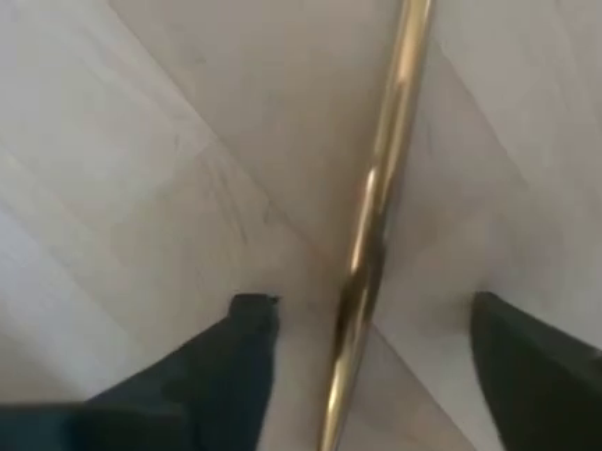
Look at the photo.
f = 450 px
Under 1 cm from my fingertips to the gold handle near 374,224? Reply YES or NO.
NO
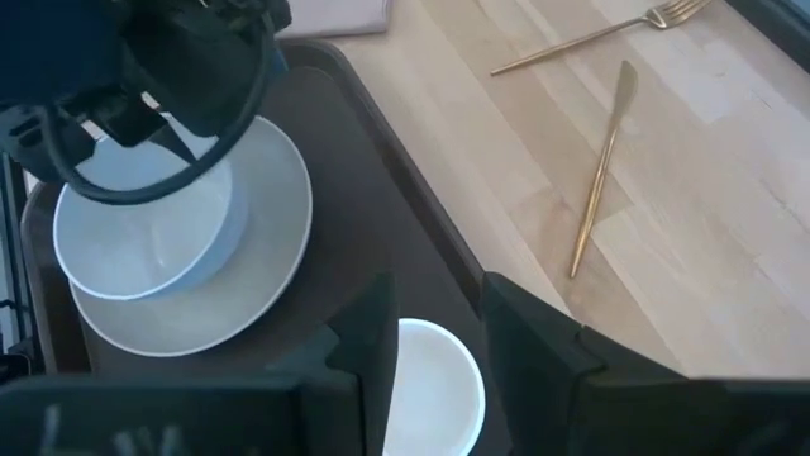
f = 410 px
Under 7 cm from my fingertips to the mug near 434,388? Reply YES or NO.
NO
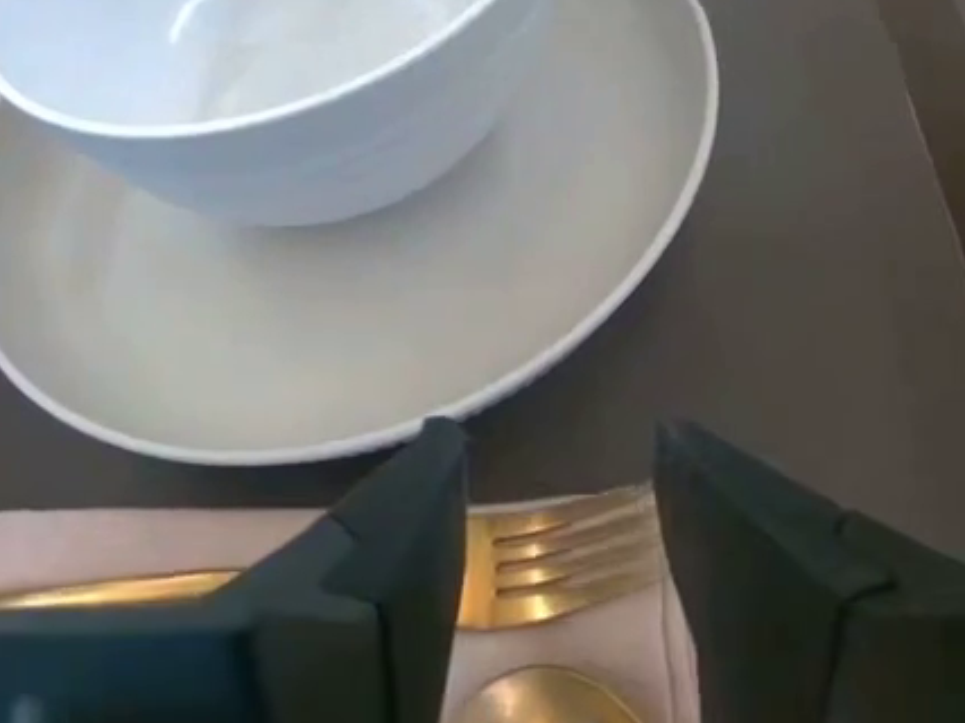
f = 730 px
Under 16 cm from my fingertips to the gold spoon near 534,712? Reply YES or NO.
YES
